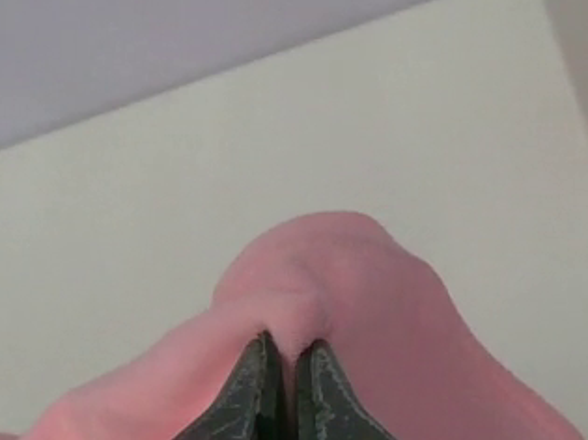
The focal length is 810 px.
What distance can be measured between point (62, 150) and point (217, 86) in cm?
14.9

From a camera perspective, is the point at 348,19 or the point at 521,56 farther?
the point at 348,19

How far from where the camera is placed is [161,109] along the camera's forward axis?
0.68 meters

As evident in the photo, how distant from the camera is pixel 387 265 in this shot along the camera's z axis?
6.79 inches

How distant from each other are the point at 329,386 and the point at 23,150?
0.66 meters

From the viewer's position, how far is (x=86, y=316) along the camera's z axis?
1.909 feet

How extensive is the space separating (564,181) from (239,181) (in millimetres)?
232

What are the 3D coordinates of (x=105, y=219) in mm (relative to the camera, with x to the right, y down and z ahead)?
(-146, 0, 632)

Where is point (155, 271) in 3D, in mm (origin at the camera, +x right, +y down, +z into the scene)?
(-99, 37, 581)

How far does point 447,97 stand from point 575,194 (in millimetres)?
126

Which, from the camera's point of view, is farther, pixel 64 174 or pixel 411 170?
pixel 64 174

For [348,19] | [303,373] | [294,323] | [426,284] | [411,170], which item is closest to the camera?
[303,373]

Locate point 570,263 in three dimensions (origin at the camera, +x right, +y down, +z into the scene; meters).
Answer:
(0.160, 0.025, 0.462)

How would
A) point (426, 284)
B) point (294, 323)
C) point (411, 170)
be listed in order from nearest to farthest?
point (294, 323), point (426, 284), point (411, 170)

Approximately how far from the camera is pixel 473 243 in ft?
1.62

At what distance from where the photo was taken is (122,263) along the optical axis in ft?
1.97

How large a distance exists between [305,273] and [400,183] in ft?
1.26

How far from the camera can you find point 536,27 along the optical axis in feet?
1.88

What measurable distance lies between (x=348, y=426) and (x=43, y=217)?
23.66 inches

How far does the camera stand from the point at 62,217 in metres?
0.65

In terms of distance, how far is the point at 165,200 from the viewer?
61.9 centimetres

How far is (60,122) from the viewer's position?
28.36 inches

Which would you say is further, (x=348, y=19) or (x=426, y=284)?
(x=348, y=19)
